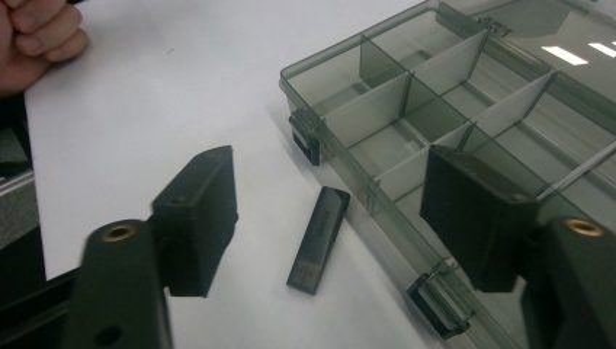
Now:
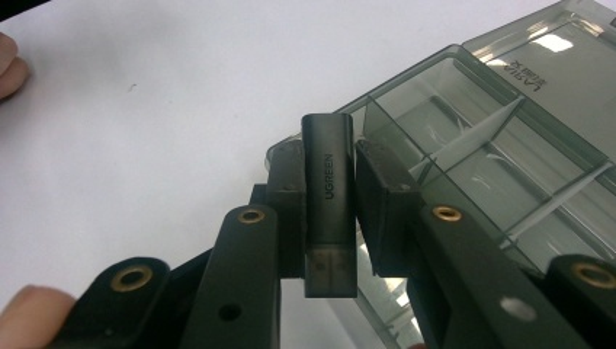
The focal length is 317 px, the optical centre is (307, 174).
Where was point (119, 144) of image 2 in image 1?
[160, 90]
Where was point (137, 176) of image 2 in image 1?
[174, 112]
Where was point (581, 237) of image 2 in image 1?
[543, 147]
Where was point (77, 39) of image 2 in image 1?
[126, 18]
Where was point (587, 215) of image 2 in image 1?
[548, 132]
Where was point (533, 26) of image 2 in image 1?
out of view
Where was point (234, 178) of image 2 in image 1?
[254, 111]
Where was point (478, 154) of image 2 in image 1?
[458, 90]
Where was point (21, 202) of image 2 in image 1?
[80, 132]
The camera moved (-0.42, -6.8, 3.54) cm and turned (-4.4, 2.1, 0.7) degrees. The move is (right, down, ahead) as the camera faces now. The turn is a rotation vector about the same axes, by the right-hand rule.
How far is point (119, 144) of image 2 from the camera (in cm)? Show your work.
Same point in image 1: (160, 90)
Lens distortion: small
With the camera's turn undone = (160, 90) rotated by (4.4, -2.1, -0.7) degrees = (141, 64)
Shift in y = 64 − 144 = -80 px
Pixels from centre = 64 − 174 = -110 px
Depth = (focal length × move down − pixels from centre × move ahead) ÷ shift = (317 × (-6.8) − (-110) × 3.54) ÷ (-80) = (-2155.6 − (-389.4)) ÷ (-80) = -1766.2 ÷ (-80) = 22.1 cm
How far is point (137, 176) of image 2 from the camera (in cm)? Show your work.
Same point in image 1: (174, 112)
Lens distortion: small
With the camera's turn undone = (174, 112) rotated by (4.4, -2.1, -0.7) degrees = (157, 87)
Shift in y = 87 − 176 = -89 px
Pixels from centre = 87 − 174 = -87 px
Depth = (focal length × move down − pixels from centre × move ahead) ÷ shift = (317 × (-6.8) − (-87) × 3.54) ÷ (-89) = (-2155.6 − (-307.98)) ÷ (-89) = -1847.62 ÷ (-89) = 20.8 cm
